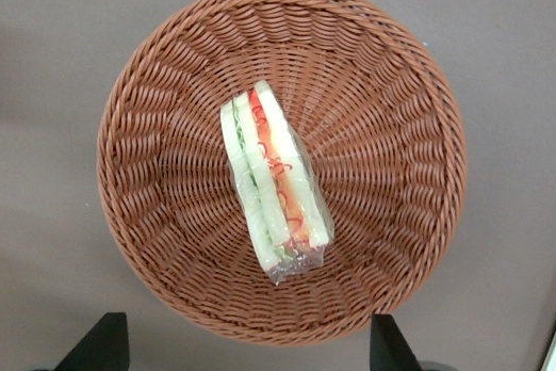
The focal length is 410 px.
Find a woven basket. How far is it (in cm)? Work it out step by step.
Location: (363, 94)
Edge pixels: (98, 163), (464, 163)
Apparent size = 464 - 98 = 366 px
Physical size ≈ 28.8 cm
Depth = focal length * physical size / apparent size = 410 * 28.8 / 366 = 32.3 cm
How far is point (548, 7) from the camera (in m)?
0.343
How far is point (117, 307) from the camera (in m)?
0.419
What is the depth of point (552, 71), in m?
0.353
